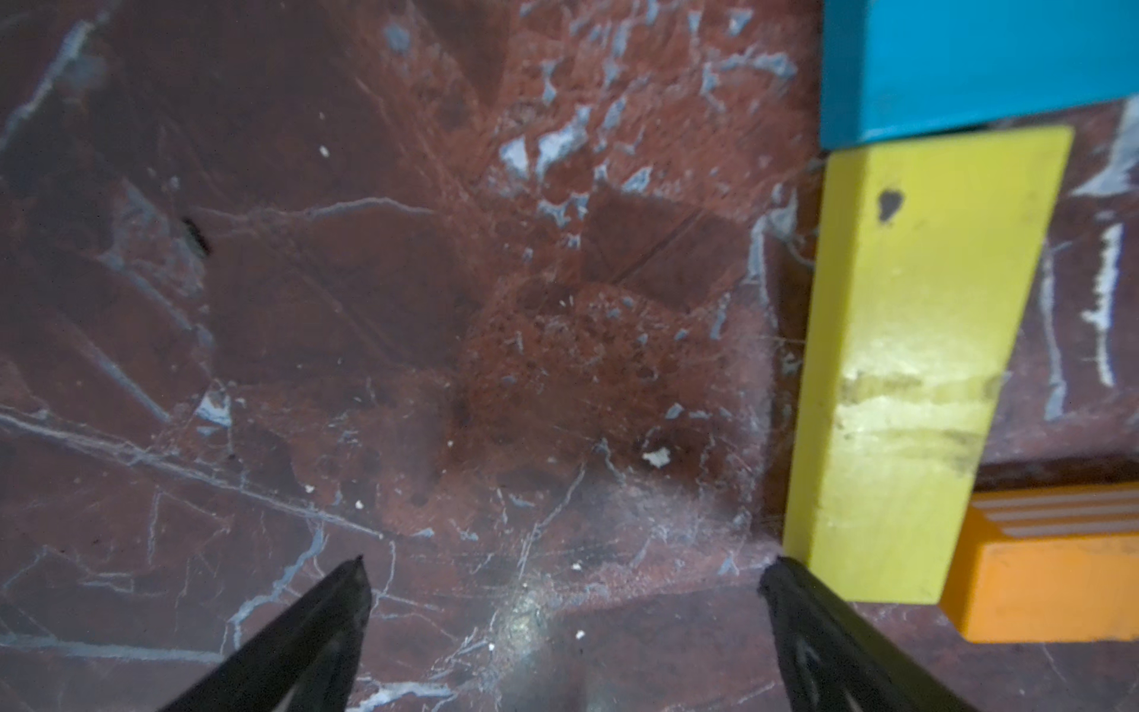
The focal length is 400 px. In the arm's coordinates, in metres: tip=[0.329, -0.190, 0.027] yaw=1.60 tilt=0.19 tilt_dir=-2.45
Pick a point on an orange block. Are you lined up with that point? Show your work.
Orange block: at (1014, 559)
Spot straight below the gripper: (574, 527)
Offset right in the image: about 0.093 m
Offset up in the image: about 0.014 m (as if seen from straight overhead; perspective puts the point's pixel below the landing spot)
Image right, in the arm's axes = (cos(yaw), sin(yaw)) = (cos(1.60), sin(1.60)) = (-0.029, 1.000)
Image up, in the arm's axes = (-sin(yaw), cos(yaw)) = (-1.000, -0.029)
Move = offset right * image right + offset up * image up = 0.093 * (-0.029, 1.000) + 0.014 * (-1.000, -0.029) = (-0.017, 0.093) m
New position = tip + move = (0.329, -0.190) + (-0.017, 0.093) = (0.312, -0.097) m
Distance to move = sqrt((-0.017)^2 + 0.093^2) = 0.095 m
Lined up (within 0.02 m)? 0.095 >= 0.02, so no
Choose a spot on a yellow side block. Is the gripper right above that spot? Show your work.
Yellow side block: at (935, 209)
Spot straight below the gripper: (574, 527)
Offset right in the image: about 0.059 m
Offset up in the image: about 0.079 m
Image right, in the arm's axes = (cos(yaw), sin(yaw)) = (cos(1.60), sin(1.60)) = (-0.029, 1.000)
Image up, in the arm's axes = (-sin(yaw), cos(yaw)) = (-1.000, -0.029)
Move = offset right * image right + offset up * image up = 0.059 * (-0.029, 1.000) + 0.079 * (-1.000, -0.029) = (-0.081, 0.057) m
New position = tip + move = (0.329, -0.190) + (-0.081, 0.057) = (0.248, -0.133) m
Distance to move = sqrt((-0.081)^2 + 0.057^2) = 0.099 m
Lined up (within 0.02 m)? 0.099 >= 0.02, so no
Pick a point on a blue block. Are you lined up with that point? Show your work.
Blue block: at (927, 65)
Spot straight below the gripper: (574, 527)
Offset right in the image: about 0.053 m
Offset up in the image: about 0.097 m
Image right, in the arm's axes = (cos(yaw), sin(yaw)) = (cos(1.60), sin(1.60)) = (-0.029, 1.000)
Image up, in the arm's axes = (-sin(yaw), cos(yaw)) = (-1.000, -0.029)
Move = offset right * image right + offset up * image up = 0.053 * (-0.029, 1.000) + 0.097 * (-1.000, -0.029) = (-0.099, 0.050) m
New position = tip + move = (0.329, -0.190) + (-0.099, 0.050) = (0.230, -0.140) m
Distance to move = sqrt((-0.099)^2 + 0.050^2) = 0.111 m
Lined up (within 0.02 m)? 0.111 >= 0.02, so no
